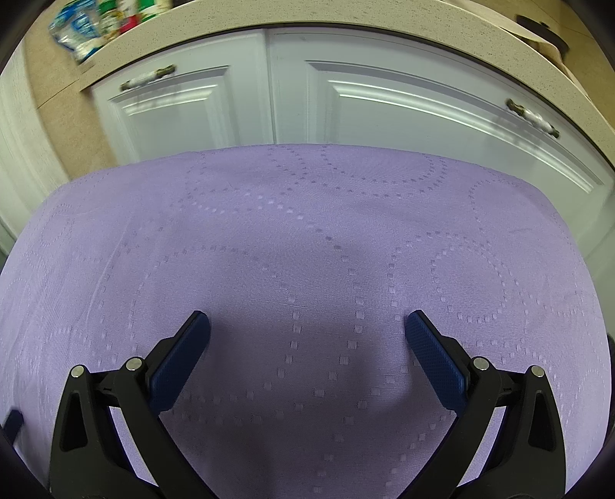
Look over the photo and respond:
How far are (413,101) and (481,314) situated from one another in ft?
0.91

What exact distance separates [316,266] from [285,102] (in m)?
0.27

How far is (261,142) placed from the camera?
33.2cm

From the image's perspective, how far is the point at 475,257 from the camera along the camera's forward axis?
12.5 centimetres

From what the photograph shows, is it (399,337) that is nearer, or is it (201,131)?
(399,337)

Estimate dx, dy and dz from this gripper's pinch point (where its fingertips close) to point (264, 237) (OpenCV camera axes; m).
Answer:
(-0.026, -0.042, 0.006)

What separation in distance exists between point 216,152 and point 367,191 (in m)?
0.14

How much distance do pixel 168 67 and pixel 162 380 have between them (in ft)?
1.18

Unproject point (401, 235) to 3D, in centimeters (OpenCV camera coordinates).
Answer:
(5.7, -0.7, 13.6)

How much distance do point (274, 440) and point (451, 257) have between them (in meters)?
0.14

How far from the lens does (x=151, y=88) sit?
0.25 m

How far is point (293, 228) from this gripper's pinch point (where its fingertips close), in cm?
5.0

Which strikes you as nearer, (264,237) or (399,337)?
(399,337)

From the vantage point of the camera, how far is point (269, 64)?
23.4 cm

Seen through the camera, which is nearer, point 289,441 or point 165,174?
point 289,441

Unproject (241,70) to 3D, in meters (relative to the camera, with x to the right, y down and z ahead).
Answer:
(-0.086, -0.230, 0.235)

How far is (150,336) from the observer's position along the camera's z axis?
9.7 centimetres

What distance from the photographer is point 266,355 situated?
0.10 m

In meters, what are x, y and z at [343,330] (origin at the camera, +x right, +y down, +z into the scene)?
(0.016, 0.039, 0.105)

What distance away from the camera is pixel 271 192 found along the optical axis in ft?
0.51

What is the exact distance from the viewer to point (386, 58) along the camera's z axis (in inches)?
8.09

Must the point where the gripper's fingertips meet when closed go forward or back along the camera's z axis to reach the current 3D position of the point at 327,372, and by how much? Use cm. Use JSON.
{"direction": "back", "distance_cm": 3.5}

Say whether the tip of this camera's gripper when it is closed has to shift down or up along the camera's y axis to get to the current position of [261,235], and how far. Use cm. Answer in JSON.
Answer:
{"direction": "up", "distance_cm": 4.3}

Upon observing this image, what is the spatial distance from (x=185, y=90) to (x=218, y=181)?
24.0 cm

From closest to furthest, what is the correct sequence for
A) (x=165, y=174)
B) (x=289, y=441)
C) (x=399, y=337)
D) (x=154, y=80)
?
1. (x=289, y=441)
2. (x=399, y=337)
3. (x=165, y=174)
4. (x=154, y=80)

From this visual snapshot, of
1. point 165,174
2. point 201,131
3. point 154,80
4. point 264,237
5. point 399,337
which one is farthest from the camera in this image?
point 201,131

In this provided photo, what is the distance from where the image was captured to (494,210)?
15.2 cm
